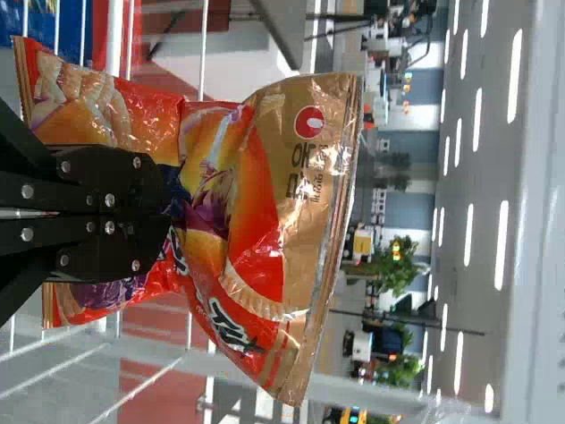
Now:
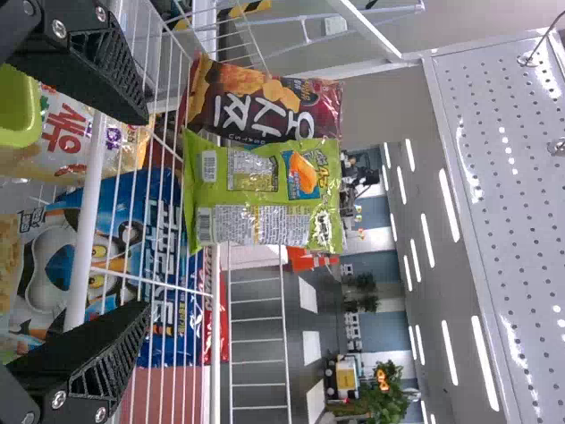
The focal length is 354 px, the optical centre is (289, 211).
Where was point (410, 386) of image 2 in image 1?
[422, 261]
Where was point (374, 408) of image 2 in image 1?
[382, 272]
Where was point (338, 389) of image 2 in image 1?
[353, 252]
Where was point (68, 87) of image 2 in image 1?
out of view
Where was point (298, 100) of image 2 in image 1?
out of view
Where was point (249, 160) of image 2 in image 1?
out of view
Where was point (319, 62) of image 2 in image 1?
out of view
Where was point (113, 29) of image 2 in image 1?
moved
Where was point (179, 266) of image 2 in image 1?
out of view
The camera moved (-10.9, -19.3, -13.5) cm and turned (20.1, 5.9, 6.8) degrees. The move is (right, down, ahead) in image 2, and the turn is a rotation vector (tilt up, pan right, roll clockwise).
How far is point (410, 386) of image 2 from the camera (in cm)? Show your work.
In image 1: (422, 261)
Lens distortion: small
Corrected for the turn = (422, 261) rotated by (-20.1, -5.9, -6.8) degrees = (407, 379)
Shift in y = 379 - 386 = -7 px, too small to triangulate
Depth by eye: about 655.0 cm
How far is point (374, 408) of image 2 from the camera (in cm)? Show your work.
In image 1: (382, 272)
Lens distortion: small
Corrected for the turn = (382, 272) rotated by (-20.1, -5.9, -6.8) degrees = (368, 399)
Shift in y = 399 - 408 = -9 px, too small to triangulate
Depth by eye: about 602.8 cm
